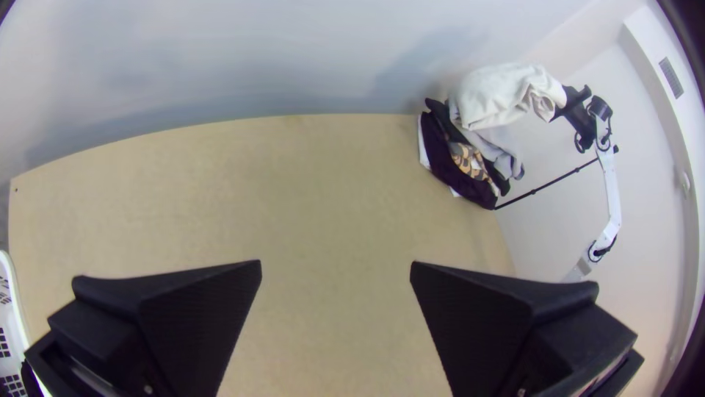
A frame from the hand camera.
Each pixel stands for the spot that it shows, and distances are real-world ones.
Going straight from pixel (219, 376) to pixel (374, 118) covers 23.9 in.
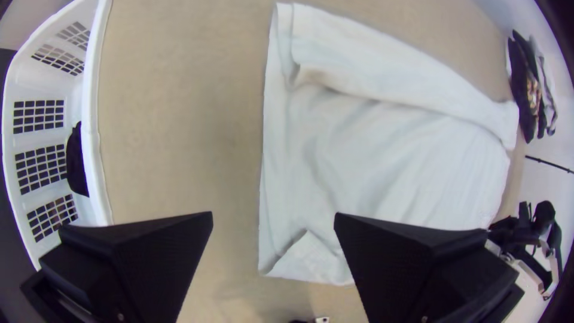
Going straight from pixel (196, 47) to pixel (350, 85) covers 6.3 in.
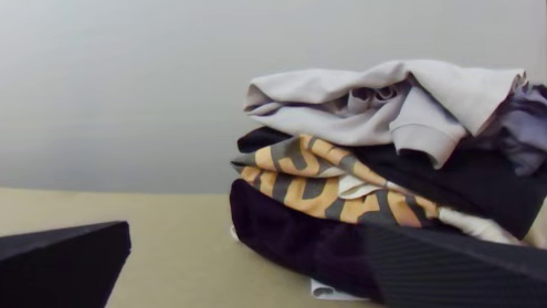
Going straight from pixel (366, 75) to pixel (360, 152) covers 2.7 in.
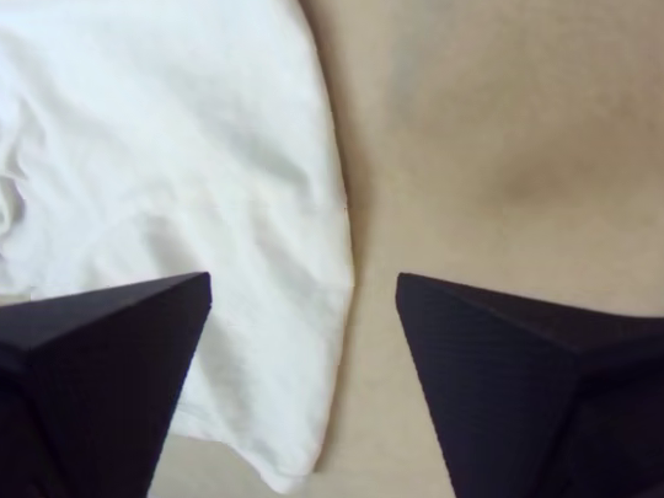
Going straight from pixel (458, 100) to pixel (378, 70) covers 1.1 in.
